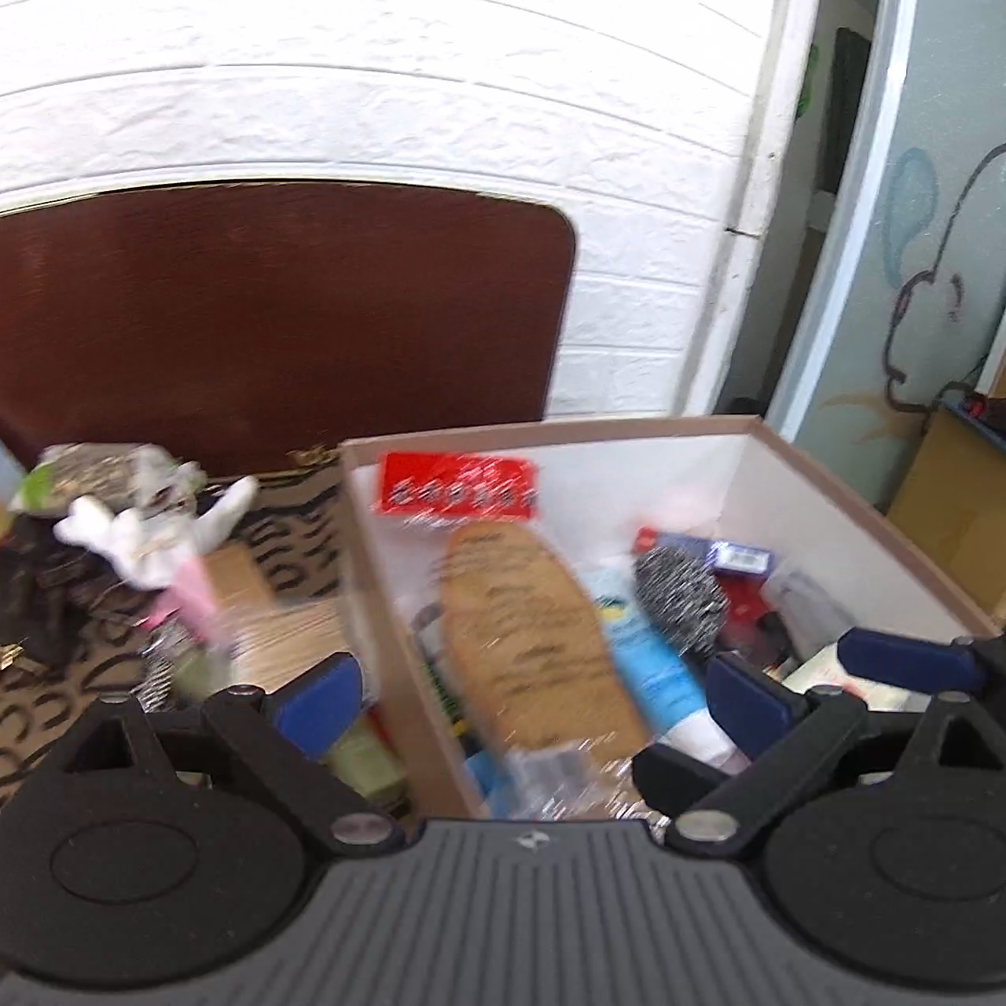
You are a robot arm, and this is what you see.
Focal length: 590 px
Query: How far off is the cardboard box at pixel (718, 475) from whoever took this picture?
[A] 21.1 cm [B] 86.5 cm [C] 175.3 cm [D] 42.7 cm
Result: [D] 42.7 cm
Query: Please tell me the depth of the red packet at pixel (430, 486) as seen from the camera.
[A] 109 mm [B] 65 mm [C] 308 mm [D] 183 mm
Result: [C] 308 mm
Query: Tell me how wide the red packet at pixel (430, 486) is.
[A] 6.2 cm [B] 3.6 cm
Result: [B] 3.6 cm
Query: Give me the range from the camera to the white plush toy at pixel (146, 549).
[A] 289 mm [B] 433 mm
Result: [A] 289 mm
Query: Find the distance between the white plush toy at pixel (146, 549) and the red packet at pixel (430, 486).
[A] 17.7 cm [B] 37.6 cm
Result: [A] 17.7 cm
